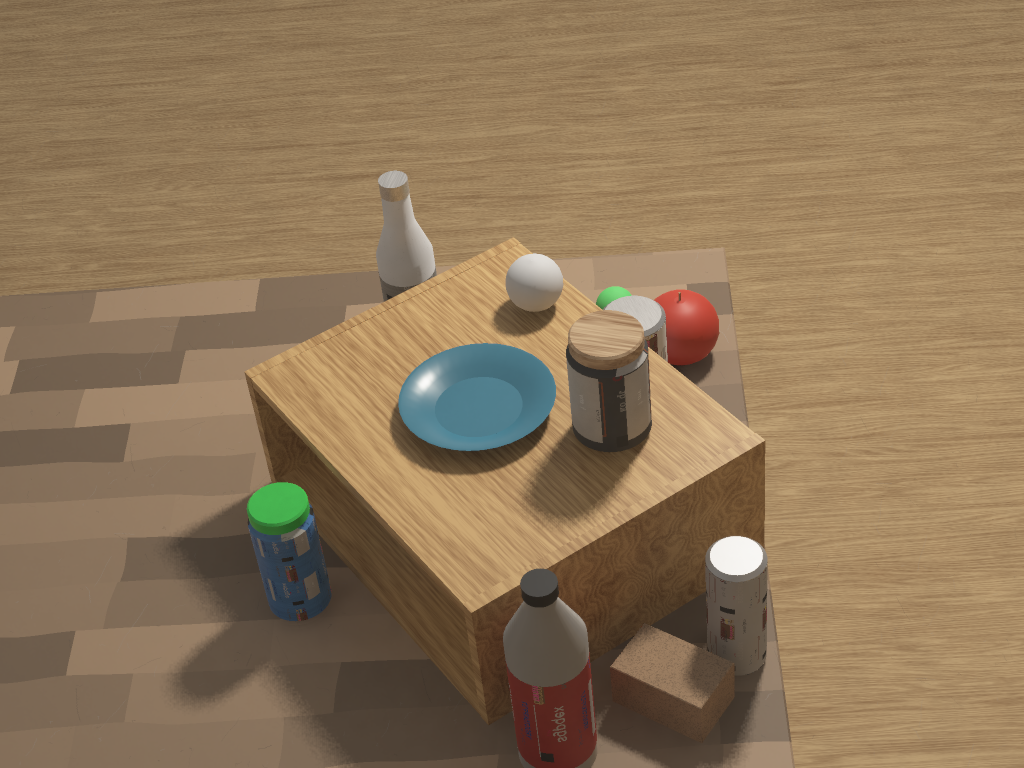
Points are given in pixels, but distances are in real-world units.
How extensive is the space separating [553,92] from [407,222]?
1816mm

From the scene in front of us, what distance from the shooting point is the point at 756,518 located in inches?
67.37

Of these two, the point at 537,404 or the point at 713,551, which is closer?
the point at 713,551

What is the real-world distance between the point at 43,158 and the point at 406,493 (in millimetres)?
2219

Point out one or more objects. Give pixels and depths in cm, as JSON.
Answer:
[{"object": "jar", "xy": [609, 381], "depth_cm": 159.2}, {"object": "plate", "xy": [477, 396], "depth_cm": 172.3}]

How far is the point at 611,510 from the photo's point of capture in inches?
63.17

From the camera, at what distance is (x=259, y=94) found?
3.732 m

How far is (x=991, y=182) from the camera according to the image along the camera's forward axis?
3.305 meters

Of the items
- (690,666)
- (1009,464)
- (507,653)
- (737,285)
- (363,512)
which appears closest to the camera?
(507,653)

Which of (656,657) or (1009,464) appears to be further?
(1009,464)

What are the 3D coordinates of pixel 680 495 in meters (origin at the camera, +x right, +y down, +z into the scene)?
(0.148, 0.098, 1.619)

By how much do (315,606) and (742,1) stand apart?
7.960 ft

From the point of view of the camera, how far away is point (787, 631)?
2.582m

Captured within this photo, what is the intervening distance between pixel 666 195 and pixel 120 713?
1.911 meters

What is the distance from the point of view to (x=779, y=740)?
1593mm

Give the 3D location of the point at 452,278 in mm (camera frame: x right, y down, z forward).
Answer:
(-60, -107, 1864)

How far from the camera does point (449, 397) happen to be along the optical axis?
5.661 feet

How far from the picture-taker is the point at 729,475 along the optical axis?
1648mm
